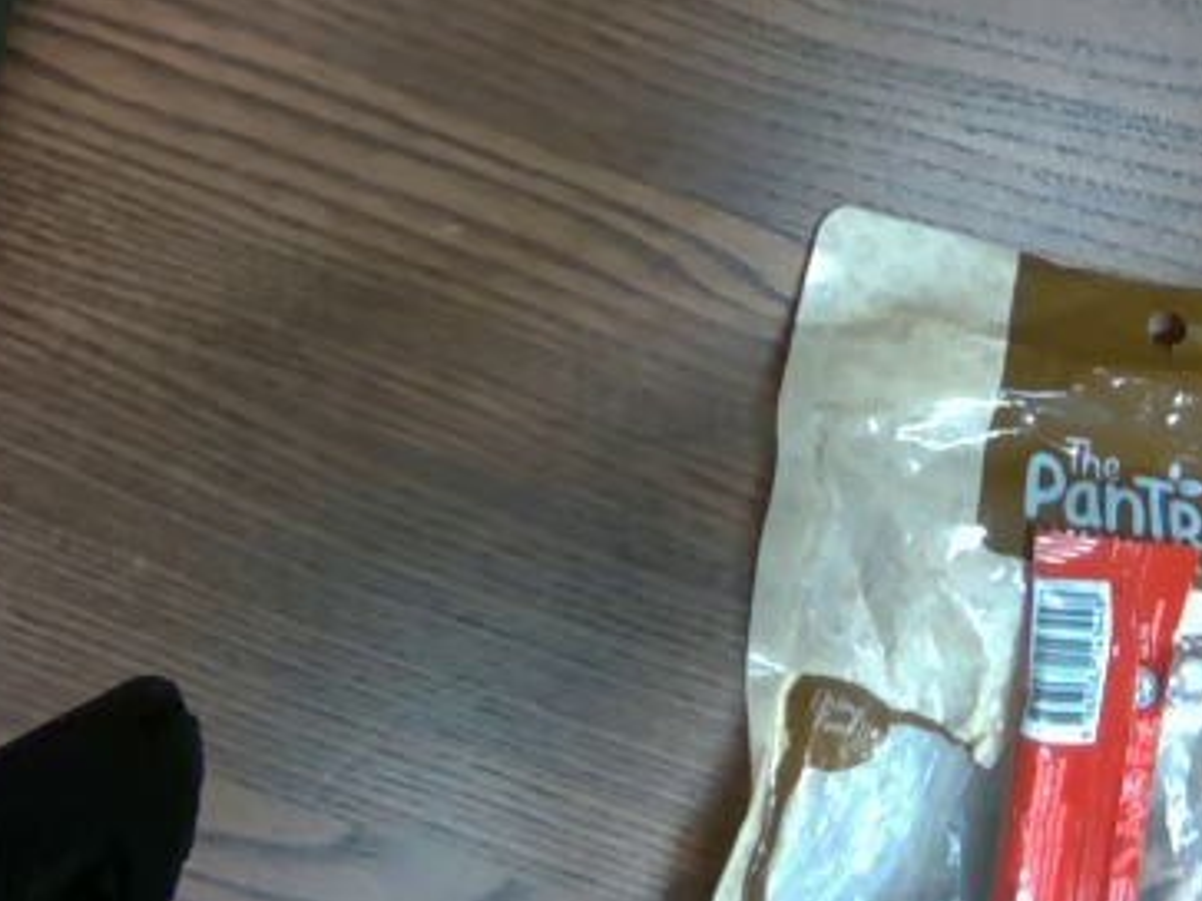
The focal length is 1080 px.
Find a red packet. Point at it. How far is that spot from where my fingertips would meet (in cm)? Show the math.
Where the fingertips would meet: at (740, 740), depth ≈ 9.5 cm
Red packet: at (1104, 584), depth ≈ 21.3 cm
Forward = object depth - fingertip depth = 21.3 - 9.5 = 11.8 cm
Right of the fingertips ≈ 7.1 cm
Down from the fingertips ≈ 1.1 cm
Distance = sqrt(forward^2 + right^2 + down^2) = sqrt(11.8^2 + 7.1^2 + 1.1^2) = 13.8 cm
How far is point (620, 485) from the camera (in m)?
0.239
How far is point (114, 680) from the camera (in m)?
0.242
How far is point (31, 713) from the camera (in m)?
0.243
